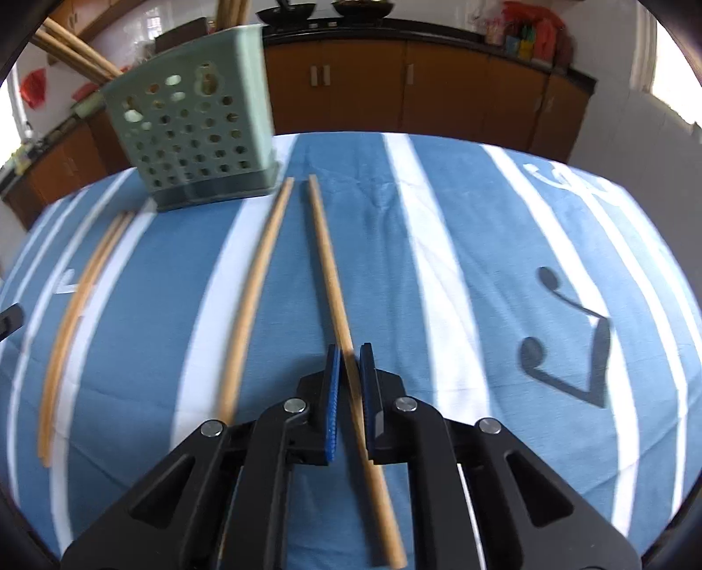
### How far into the scene is pixel (282, 70), counting from the camera?
0.948 meters.

### quick q: pixel (513, 147) under 2.1 meters from the cam? (yes/no)
yes

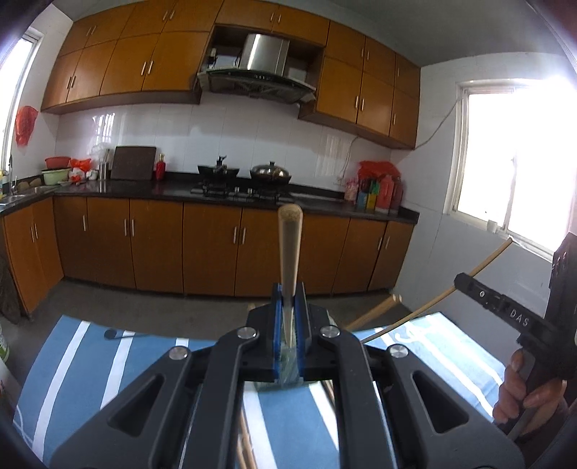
### How far into the scene is the range hood at (260, 75), counting from the camera?
1.240 meters.

### quick q: the metal spoon at (110, 333) under 0.2 meters from the cam? (yes/no)
no

